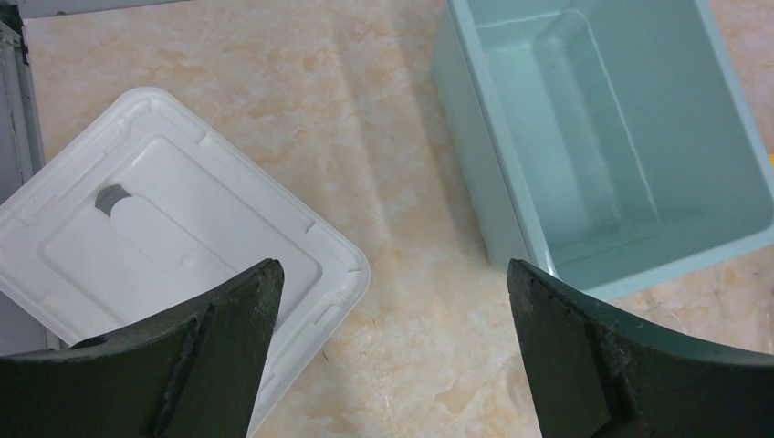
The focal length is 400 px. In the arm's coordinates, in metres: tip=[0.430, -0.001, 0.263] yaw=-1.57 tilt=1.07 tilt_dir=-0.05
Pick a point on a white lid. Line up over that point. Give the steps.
White lid: at (98, 269)
Where the gripper would land: (370, 288)
Offset right in the picture ≈ -0.248 m
Offset up in the picture ≈ 0.015 m
Picture right, in the arm's axes = (cos(yaw), sin(yaw)) = (cos(-1.57), sin(-1.57)) = (0.001, -1.000)
Picture up, in the arm's axes = (-sin(yaw), cos(yaw)) = (1.000, 0.001)
Move = offset right × picture right + offset up × picture up = -0.248 × (0.001, -1.000) + 0.015 × (1.000, 0.001) = (0.015, 0.248) m
Goal = tip + move = (0.430, -0.001) + (0.015, 0.248) = (0.445, 0.247) m
Distance to move = √(0.015² + 0.248²) = 0.248 m
Lined up before the move (within 0.02 m)? 0.248 ≥ 0.02, so no
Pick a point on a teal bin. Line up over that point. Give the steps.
Teal bin: at (613, 160)
Where the gripper would land: (370, 288)
Offset right in the picture ≈ 0.264 m
Offset up in the picture ≈ 0.138 m
Picture right, in the arm's axes = (cos(yaw), sin(yaw)) = (cos(-1.57), sin(-1.57)) = (0.001, -1.000)
Picture up, in the arm's axes = (-sin(yaw), cos(yaw)) = (1.000, 0.001)
Move = offset right × picture right + offset up × picture up = 0.264 × (0.001, -1.000) + 0.138 × (1.000, 0.001) = (0.138, -0.264) m
Goal = tip + move = (0.430, -0.001) + (0.138, -0.264) = (0.568, -0.265) m
Distance to move = √(0.138² + (-0.264)²) = 0.298 m
Lined up before the move (within 0.02 m)? 0.298 ≥ 0.02, so no
